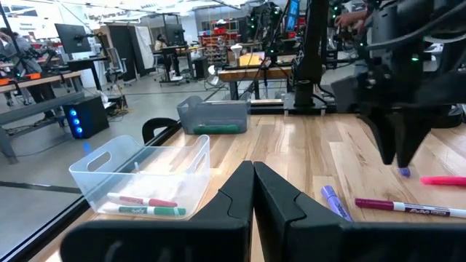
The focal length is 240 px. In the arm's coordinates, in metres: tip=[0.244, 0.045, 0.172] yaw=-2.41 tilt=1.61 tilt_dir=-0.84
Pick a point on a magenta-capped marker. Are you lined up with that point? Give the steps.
Magenta-capped marker: at (404, 207)
Where the gripper would land if lowered vertically: below the picture
Offset right in the picture ≈ 0.207 m
Offset up in the picture ≈ 0.175 m
Picture right, in the arm's axes = (cos(yaw), sin(yaw)) = (cos(-2.41), sin(-2.41)) = (-0.744, -0.668)
Picture up, in the arm's axes = (-sin(yaw), cos(yaw)) = (0.668, -0.744)
Move = offset right * picture right + offset up * picture up = 0.207 * (-0.744, -0.668) + 0.175 * (0.668, -0.744) = (-0.037, -0.268) m
Target = tip + move = (0.244, 0.045) + (-0.037, -0.268) = (0.207, -0.223) m
Length of the move = sqrt((-0.037)^2 + (-0.268)^2) = 0.271 m
Lined up (within 0.02 m)? 0.271 >= 0.02, so no
